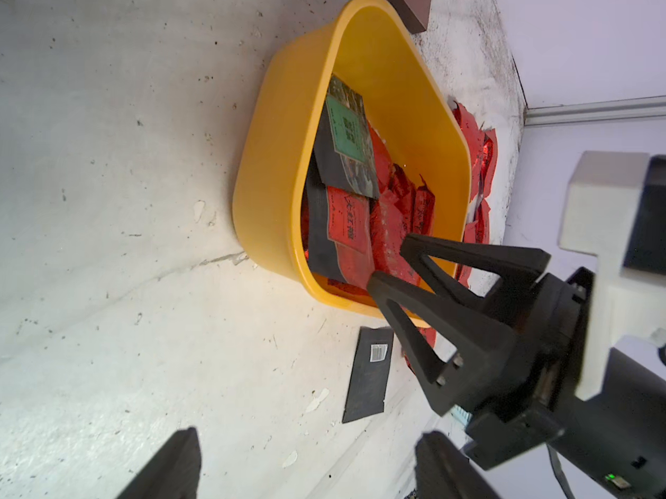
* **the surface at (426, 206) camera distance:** 32.7 centimetres
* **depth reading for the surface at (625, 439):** 16.4 centimetres
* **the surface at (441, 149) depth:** 34.1 centimetres
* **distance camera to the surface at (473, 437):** 18.0 centimetres
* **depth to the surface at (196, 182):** 19.2 centimetres
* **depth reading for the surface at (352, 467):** 37.7 centimetres
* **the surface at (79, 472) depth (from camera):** 16.1 centimetres
